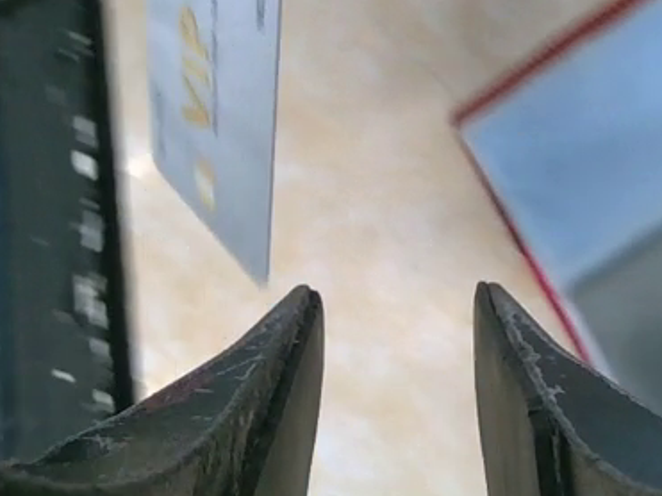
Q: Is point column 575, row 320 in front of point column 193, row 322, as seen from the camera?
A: Yes.
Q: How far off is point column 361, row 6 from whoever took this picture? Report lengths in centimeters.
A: 30.2
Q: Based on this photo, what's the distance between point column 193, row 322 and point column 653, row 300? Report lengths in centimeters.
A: 18.6
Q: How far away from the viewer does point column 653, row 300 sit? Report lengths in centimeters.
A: 21.9
